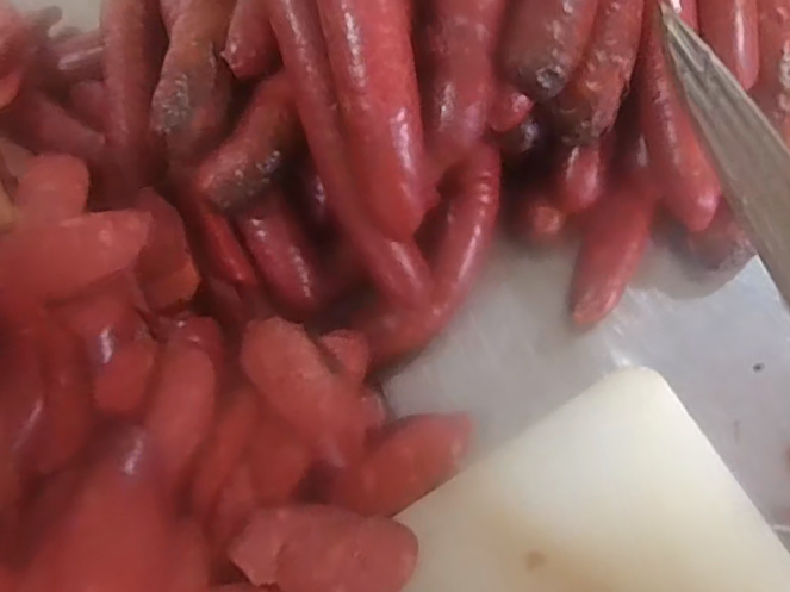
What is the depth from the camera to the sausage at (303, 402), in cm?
36.4
